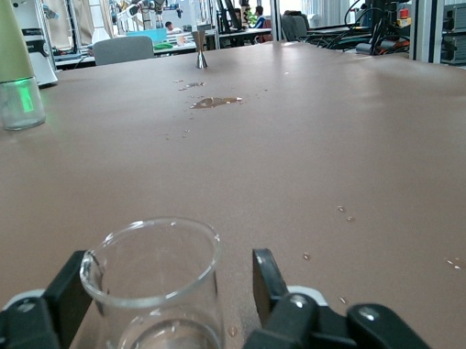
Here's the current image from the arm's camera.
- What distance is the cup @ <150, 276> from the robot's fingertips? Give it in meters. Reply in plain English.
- The gap is 0.025 m.
